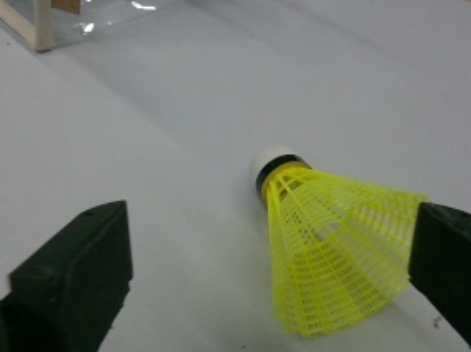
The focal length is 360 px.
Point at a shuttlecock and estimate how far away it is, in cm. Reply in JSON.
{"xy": [330, 249], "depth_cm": 15.7}
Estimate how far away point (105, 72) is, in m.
0.23
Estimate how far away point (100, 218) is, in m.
0.08
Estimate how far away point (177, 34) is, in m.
0.27
